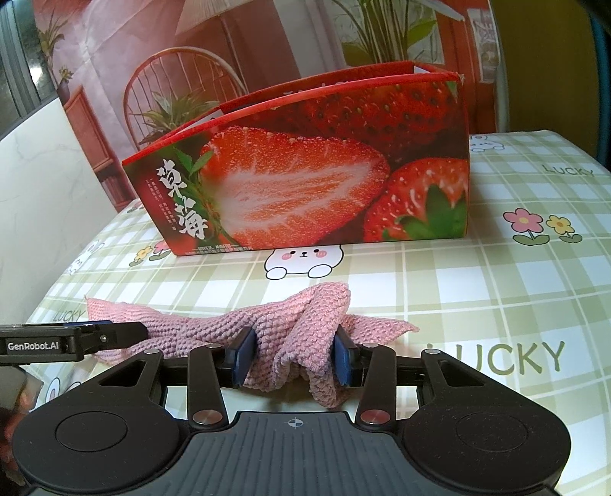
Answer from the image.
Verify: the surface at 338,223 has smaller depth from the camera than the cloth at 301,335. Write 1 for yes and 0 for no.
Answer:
0
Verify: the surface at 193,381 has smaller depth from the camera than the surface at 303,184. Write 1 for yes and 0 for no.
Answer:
1
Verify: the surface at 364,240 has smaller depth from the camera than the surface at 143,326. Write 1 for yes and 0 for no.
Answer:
0
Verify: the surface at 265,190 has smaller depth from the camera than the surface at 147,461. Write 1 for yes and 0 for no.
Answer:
0
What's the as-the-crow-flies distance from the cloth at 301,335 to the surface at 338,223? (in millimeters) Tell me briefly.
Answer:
The distance is about 130 mm.
